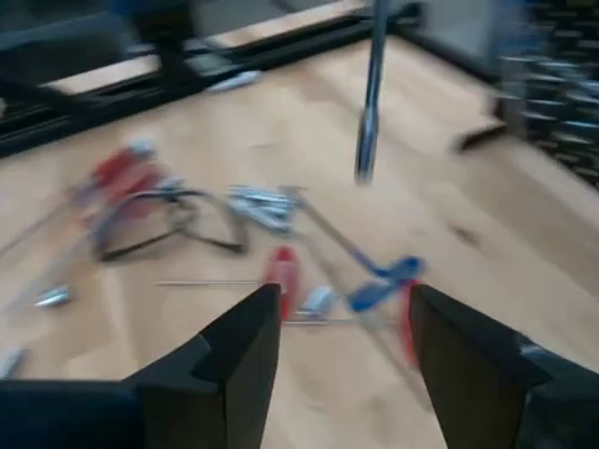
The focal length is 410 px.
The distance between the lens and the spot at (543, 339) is 11.9 inches.
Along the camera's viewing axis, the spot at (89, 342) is 13.2 inches out.
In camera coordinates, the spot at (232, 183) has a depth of 17.9 inches.
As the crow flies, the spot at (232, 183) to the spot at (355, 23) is 16.8 inches.
